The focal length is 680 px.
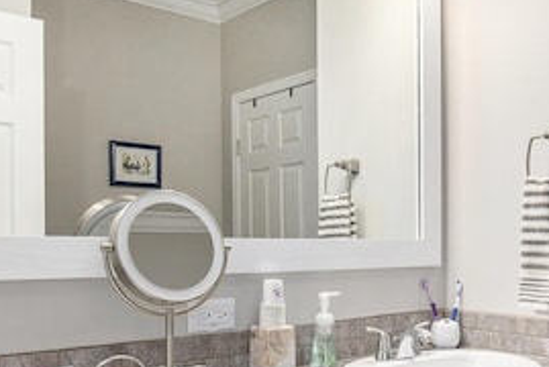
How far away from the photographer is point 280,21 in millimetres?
1769

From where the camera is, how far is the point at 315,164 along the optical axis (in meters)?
1.79

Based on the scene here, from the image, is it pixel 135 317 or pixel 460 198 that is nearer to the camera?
pixel 135 317

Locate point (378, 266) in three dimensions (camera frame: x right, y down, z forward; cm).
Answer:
(29, 23, 185)

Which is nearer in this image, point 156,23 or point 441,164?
point 156,23

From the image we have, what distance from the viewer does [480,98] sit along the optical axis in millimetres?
1950

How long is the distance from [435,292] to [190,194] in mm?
834

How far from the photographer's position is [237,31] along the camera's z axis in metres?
1.68

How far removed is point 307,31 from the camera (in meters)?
1.82

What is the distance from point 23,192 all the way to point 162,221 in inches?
9.9

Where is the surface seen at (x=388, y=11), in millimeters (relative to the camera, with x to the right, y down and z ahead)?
(339, -496, 2008)

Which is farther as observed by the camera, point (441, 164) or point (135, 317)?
point (441, 164)

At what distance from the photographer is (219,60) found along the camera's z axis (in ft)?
5.37

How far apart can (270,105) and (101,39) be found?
0.41m

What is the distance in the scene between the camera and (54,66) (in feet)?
4.70

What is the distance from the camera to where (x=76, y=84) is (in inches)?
57.1

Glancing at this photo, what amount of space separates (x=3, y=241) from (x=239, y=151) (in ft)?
1.80

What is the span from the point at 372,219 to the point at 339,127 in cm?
27

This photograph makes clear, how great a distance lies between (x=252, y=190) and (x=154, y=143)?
254 mm

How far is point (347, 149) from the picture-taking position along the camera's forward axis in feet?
6.16

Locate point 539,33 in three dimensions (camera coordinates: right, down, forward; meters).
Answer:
(0.71, -0.41, 1.79)
